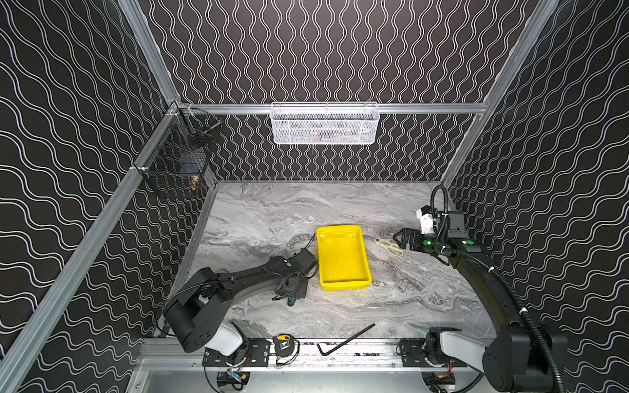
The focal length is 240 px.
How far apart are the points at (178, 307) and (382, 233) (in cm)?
79.9
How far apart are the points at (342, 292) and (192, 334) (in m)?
0.56
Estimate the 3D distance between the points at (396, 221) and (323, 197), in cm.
35.1
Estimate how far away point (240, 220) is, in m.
1.09
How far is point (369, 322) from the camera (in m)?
0.82
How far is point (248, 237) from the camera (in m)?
1.03
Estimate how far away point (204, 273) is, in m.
0.47
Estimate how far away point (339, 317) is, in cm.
83.1
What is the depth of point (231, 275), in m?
0.51
